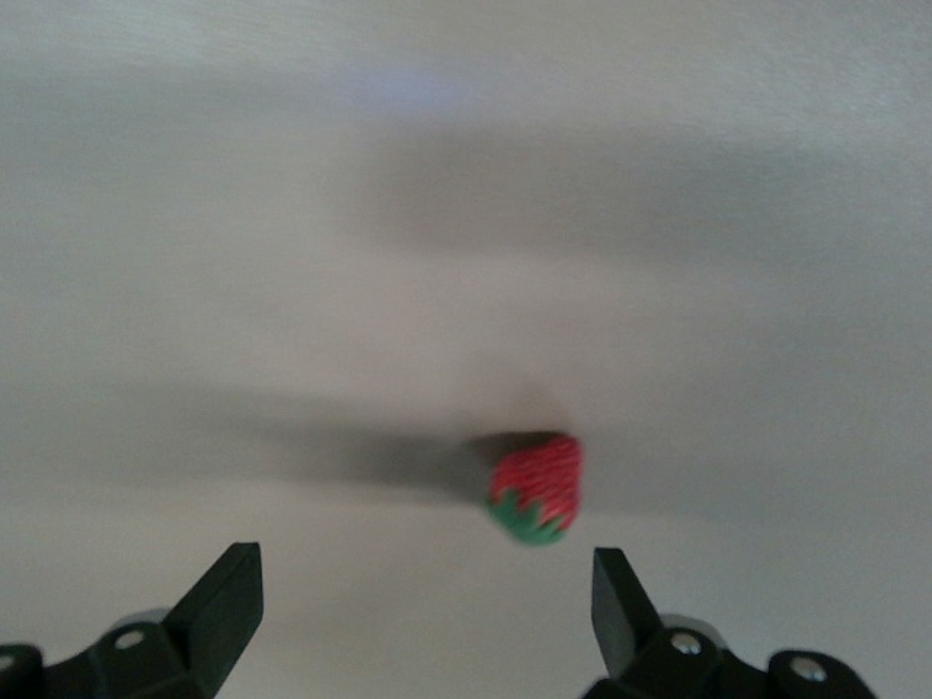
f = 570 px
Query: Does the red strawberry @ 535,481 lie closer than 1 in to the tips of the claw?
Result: No
